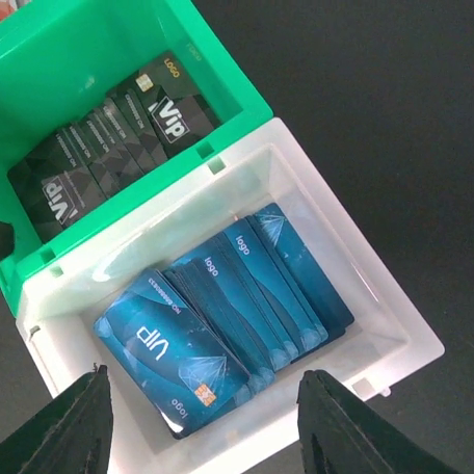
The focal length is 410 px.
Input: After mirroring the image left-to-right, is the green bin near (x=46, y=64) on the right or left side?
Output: Right
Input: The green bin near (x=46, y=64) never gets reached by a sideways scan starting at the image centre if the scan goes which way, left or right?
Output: Right
